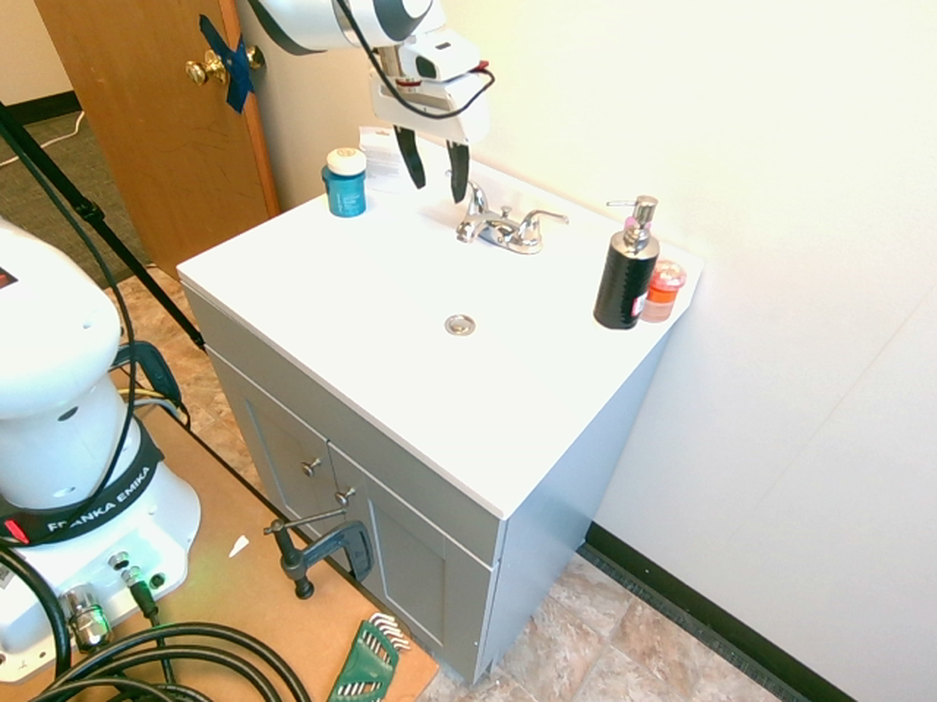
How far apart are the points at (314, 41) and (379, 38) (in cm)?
7.6
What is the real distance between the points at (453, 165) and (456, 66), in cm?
13.2
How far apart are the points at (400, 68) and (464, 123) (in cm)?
10.0
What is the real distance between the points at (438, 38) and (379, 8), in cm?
12.8
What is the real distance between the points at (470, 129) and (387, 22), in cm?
15.7
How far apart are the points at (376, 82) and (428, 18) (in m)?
0.14
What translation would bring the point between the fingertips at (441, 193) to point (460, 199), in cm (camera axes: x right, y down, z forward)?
2.8, 1.8, -3.5
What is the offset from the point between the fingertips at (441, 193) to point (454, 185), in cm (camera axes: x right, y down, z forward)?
2.0, 0.3, -5.3
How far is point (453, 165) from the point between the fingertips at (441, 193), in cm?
7.8
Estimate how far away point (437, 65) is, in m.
0.65
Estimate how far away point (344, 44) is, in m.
0.61
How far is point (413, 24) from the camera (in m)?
0.59
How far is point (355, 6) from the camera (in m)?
0.56
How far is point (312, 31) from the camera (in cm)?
59.5
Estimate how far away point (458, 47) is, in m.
0.66
